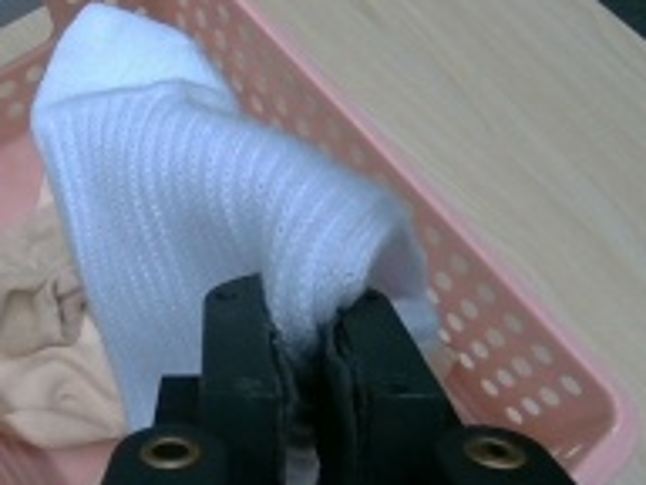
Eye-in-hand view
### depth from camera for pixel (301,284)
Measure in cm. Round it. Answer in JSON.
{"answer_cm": 10}

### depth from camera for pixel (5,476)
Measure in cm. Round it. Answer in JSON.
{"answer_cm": 29}

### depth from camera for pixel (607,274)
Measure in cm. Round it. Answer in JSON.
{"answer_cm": 38}

